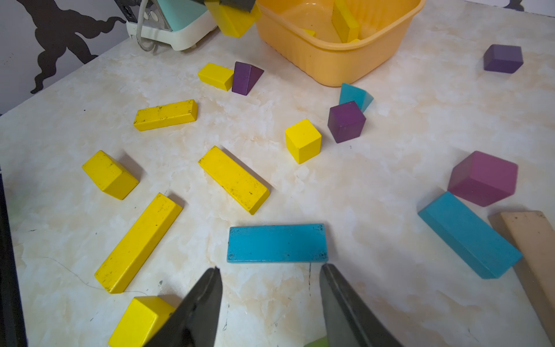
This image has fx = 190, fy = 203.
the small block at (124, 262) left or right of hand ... left
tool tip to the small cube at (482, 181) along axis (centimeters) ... 7.8
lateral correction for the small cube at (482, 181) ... right
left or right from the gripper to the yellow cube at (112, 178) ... left
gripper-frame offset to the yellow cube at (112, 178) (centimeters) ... left: 18.3, down: 2.4, forward: 13.0
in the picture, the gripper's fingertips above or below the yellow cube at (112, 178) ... below
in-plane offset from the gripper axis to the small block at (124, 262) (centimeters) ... left: 14.4, down: 7.5
